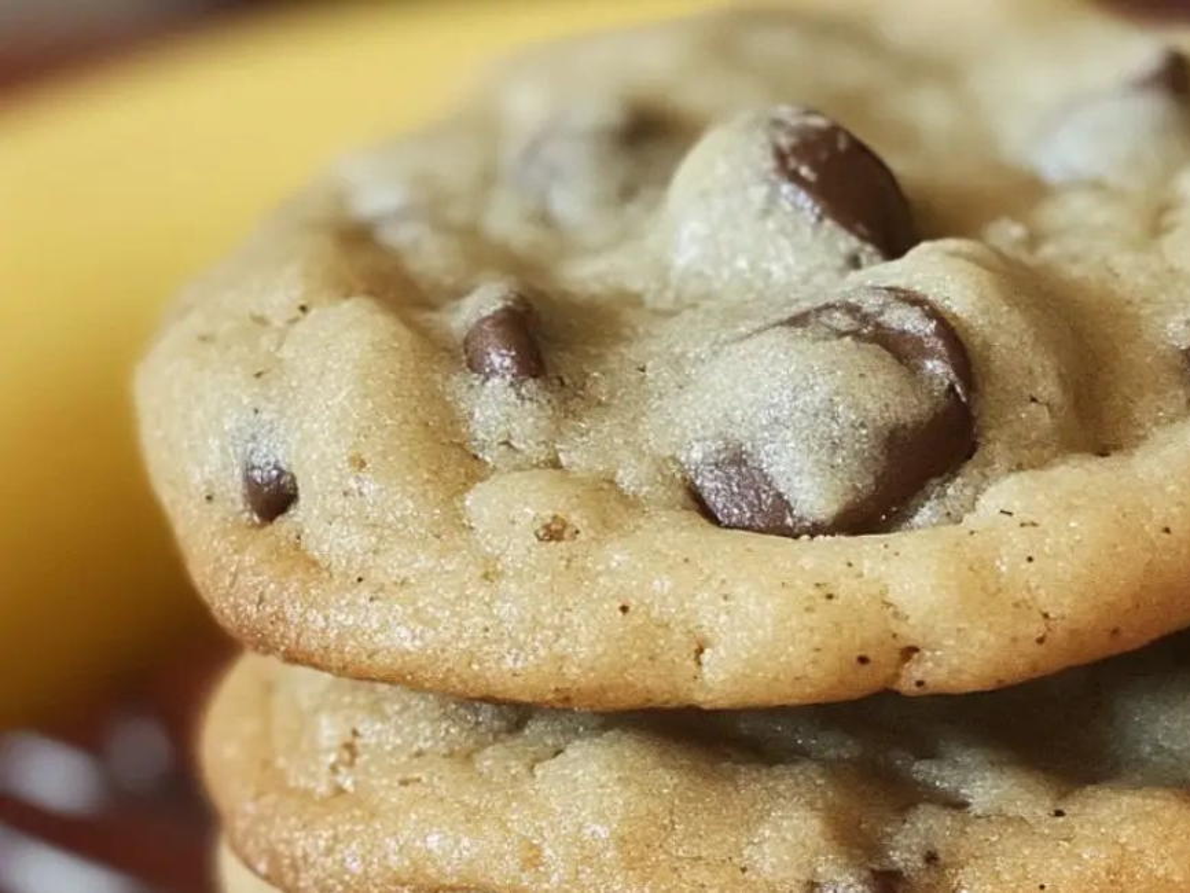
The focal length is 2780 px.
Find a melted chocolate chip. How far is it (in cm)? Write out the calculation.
Location: (899, 445)
Edges: (734, 528), (955, 333)
Apparent size = √((955 − 734)² + (528 − 333)²) = 295 px
Physical size ≈ 1.5 cm
Depth = focal length × physical size ÷ apparent size = 2780 × 1.5 ÷ 295 = 14.1 cm
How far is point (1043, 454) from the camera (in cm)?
14.2
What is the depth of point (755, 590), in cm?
13.6
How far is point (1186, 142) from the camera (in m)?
0.169
